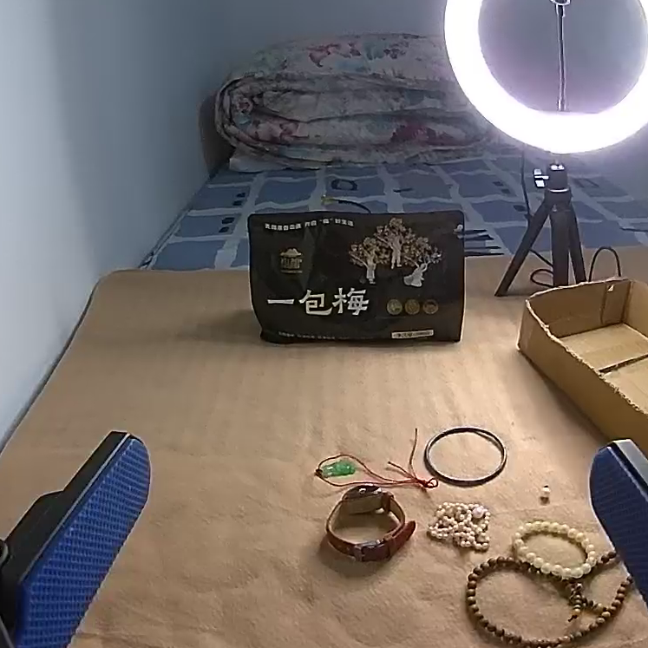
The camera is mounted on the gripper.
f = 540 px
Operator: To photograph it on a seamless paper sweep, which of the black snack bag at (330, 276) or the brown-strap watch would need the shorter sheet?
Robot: the brown-strap watch
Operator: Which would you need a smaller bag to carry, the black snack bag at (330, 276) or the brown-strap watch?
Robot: the brown-strap watch
